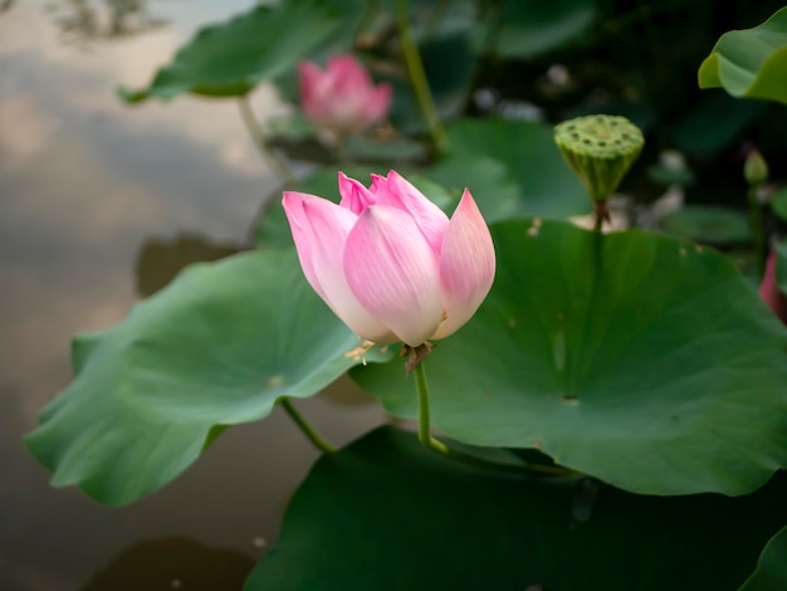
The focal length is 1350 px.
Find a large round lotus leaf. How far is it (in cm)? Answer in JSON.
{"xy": [189, 375], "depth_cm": 120.9}
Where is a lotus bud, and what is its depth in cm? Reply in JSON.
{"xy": [394, 259], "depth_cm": 91.0}
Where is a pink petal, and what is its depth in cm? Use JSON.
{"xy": [465, 265], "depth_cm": 92.3}
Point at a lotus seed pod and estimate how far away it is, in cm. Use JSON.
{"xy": [600, 150], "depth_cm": 111.8}
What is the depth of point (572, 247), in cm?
119.7
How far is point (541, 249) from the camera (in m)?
1.206
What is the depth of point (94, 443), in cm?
113.2
